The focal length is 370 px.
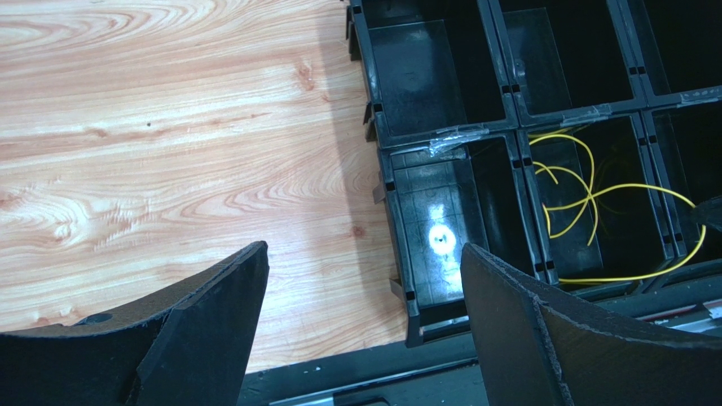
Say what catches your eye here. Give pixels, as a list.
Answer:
- yellow cable (594,195)

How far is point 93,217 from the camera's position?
0.350m

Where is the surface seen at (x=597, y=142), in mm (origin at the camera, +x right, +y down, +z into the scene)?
(235, -64, 369)

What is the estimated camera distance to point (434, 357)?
374 millimetres

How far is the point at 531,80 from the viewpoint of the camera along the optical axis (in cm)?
39.7

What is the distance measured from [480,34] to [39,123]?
1.407ft

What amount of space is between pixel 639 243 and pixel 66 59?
58.5 centimetres

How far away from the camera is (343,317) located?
0.363m

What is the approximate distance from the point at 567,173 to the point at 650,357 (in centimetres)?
39.2

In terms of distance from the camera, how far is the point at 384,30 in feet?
1.286

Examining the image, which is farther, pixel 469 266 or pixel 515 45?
pixel 515 45

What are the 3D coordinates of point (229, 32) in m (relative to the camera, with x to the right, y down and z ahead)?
(-0.143, -0.181, 0.379)

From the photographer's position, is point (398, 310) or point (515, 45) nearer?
point (398, 310)

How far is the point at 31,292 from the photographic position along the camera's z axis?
1.114 feet

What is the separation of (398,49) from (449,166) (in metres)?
0.137

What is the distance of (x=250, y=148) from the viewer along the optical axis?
0.370 metres

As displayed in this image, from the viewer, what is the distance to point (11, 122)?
0.352 m
